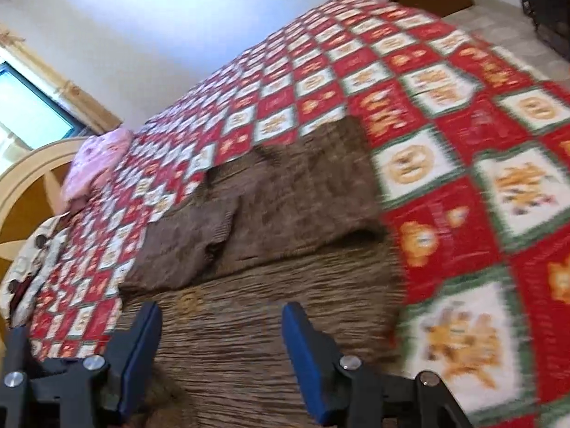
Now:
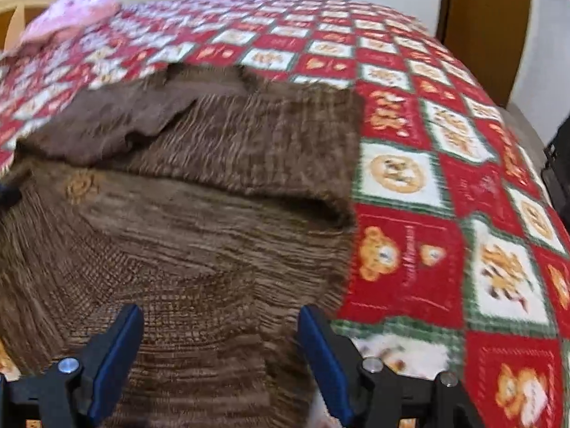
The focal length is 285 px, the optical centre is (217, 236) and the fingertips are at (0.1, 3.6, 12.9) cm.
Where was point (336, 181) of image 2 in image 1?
[366, 207]
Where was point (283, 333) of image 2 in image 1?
[371, 337]
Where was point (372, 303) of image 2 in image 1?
[428, 281]
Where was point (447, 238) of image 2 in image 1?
[465, 194]
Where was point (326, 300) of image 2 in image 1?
[392, 298]
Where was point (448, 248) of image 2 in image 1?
[468, 202]
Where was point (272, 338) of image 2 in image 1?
[365, 344]
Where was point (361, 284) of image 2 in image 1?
[415, 272]
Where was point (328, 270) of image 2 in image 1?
[387, 276]
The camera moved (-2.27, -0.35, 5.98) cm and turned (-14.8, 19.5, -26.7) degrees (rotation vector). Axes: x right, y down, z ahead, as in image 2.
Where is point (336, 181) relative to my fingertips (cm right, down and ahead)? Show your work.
Match in image 1: (366, 207)
Lens distortion: too large to triangulate
Depth ≈ 19.2 cm
Right of the camera ≈ 8.7 cm
Down from the camera ≈ -4.0 cm
From the fingertips = (right, down, depth) − fingertips = (8.7, -4.0, 19.2) − (0.1, 3.6, 12.9) = (8.6, -7.6, 6.3) cm
If I closed now, would that point be between the fingertips? no
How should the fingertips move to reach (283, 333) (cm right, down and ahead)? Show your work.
Match in image 1: (371, 337)
Lens distortion: too large to triangulate
Depth ≈ 14.6 cm
Right of the camera ≈ 3.6 cm
Down from the camera ≈ 5.3 cm
From the fingertips = (right, down, depth) − fingertips = (3.6, 5.3, 14.6) − (0.1, 3.6, 12.9) = (3.5, 1.7, 1.7) cm
If I closed now, would that point be between the fingertips? no
